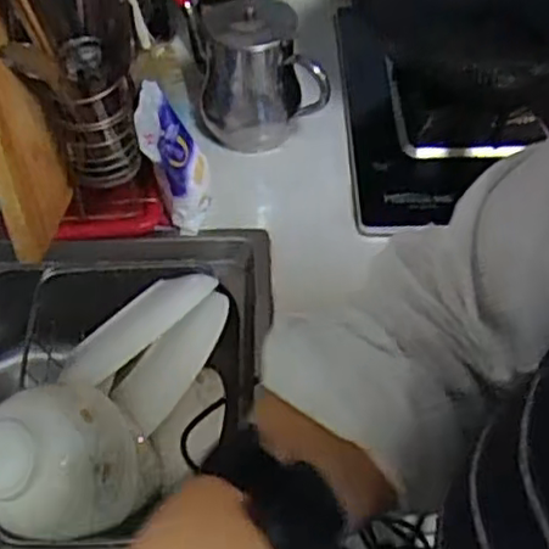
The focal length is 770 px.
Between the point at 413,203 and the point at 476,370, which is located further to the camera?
the point at 413,203

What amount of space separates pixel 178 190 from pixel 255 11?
213mm

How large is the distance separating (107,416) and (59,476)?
0.063m

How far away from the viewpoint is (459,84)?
0.918 m

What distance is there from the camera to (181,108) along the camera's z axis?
0.879 m

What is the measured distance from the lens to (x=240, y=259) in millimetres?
836

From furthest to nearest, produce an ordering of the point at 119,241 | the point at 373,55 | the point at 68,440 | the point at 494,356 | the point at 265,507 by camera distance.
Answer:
the point at 373,55, the point at 119,241, the point at 68,440, the point at 494,356, the point at 265,507

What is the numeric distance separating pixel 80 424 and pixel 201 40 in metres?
0.507

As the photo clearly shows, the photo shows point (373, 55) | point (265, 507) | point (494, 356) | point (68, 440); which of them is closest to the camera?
point (265, 507)

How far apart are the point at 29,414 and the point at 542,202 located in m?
0.449

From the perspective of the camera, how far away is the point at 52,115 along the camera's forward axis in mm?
665

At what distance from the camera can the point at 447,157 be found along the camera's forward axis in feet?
3.011

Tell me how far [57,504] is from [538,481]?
0.455m

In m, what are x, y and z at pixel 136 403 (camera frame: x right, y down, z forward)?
(-0.123, 0.115, 0.689)

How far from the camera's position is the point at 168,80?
868 mm

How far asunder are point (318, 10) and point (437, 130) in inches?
13.14

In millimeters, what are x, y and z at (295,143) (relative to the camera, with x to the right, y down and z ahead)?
(24, -157, 921)

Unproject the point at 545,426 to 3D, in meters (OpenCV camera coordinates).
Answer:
(0.091, 0.051, 0.265)

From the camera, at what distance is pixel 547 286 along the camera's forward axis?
0.313m

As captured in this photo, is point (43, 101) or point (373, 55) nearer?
point (43, 101)

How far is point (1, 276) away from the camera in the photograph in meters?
0.823

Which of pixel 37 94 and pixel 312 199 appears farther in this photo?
pixel 312 199

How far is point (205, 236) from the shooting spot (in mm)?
841
